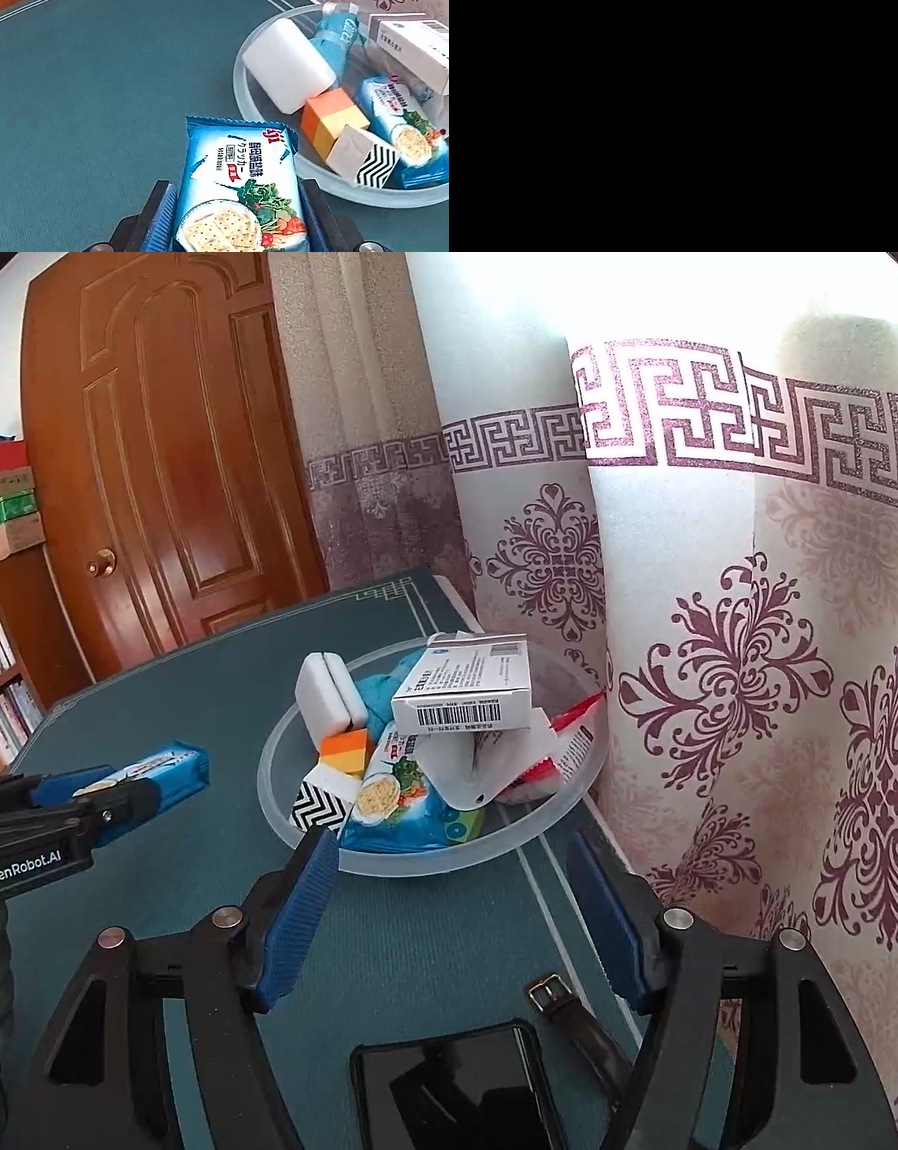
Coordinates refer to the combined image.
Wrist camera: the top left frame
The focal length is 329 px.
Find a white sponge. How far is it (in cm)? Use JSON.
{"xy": [284, 64], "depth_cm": 23.0}
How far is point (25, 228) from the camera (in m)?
0.19
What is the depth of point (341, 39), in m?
0.27
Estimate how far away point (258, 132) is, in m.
0.15
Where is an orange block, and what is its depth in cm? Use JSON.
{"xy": [332, 122], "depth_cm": 21.5}
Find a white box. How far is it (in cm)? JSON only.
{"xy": [433, 52], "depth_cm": 18.9}
